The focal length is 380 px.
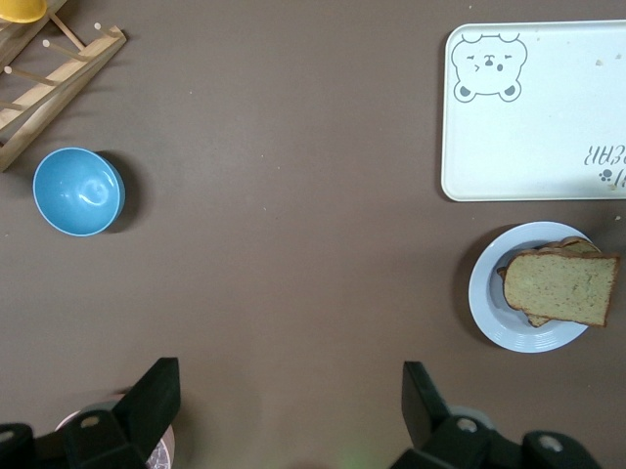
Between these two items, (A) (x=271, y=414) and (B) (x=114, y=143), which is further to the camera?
(A) (x=271, y=414)

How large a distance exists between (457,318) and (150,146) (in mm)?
589

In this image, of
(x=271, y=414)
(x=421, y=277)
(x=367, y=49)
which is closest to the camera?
(x=367, y=49)

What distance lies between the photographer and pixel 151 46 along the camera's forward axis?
58.8cm

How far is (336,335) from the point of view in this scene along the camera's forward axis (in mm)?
660

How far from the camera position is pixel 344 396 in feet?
2.227

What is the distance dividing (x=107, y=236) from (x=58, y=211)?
0.263ft

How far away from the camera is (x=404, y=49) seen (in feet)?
1.910

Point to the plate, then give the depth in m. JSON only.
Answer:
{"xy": [489, 304], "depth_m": 0.623}

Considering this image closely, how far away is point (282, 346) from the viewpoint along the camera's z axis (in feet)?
2.180

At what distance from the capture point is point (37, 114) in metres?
0.582

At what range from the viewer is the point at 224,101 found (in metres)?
0.599

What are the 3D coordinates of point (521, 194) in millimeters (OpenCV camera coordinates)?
(335, -71, 613)

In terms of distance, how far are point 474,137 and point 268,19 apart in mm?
371

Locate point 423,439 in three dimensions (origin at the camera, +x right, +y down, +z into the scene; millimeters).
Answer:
(33, 62, 117)

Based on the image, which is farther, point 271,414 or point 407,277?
point 271,414

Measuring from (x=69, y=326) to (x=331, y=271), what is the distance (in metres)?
0.473

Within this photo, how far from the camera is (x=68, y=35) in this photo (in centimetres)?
58.0
